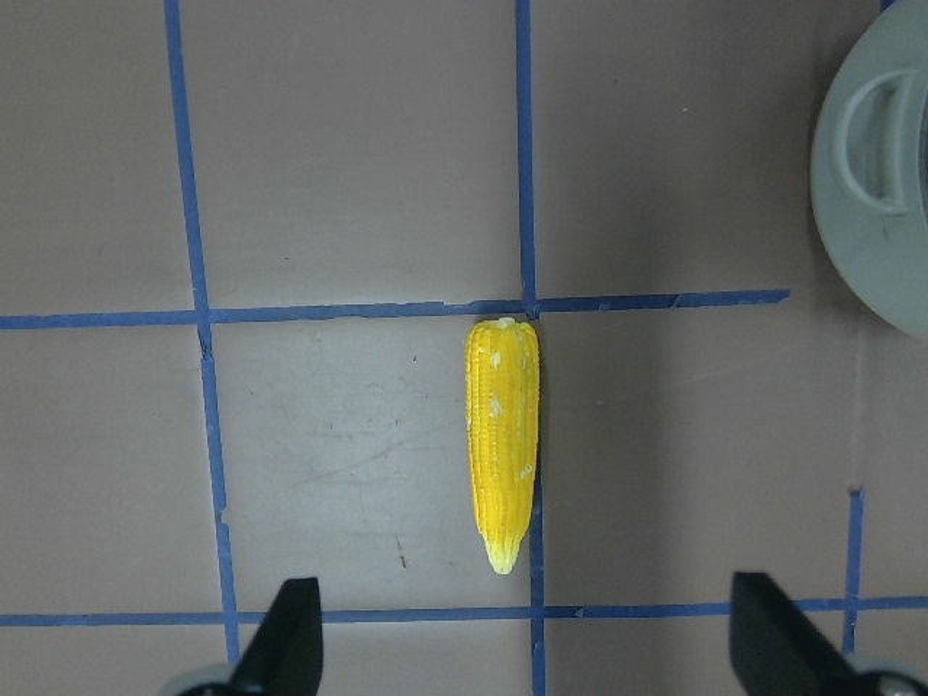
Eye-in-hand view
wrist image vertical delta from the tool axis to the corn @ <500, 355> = 0.024 m up
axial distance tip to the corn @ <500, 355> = 0.279 m
